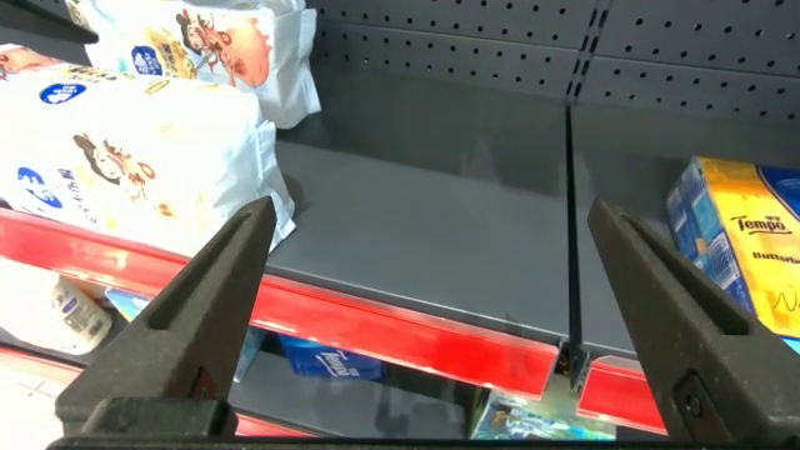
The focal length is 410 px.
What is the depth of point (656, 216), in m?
0.336
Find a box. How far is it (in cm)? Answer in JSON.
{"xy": [731, 199], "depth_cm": 27.9}
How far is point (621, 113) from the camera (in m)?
0.434
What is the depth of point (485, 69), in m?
0.452
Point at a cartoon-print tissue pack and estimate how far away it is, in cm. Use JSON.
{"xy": [234, 43], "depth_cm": 34.3}
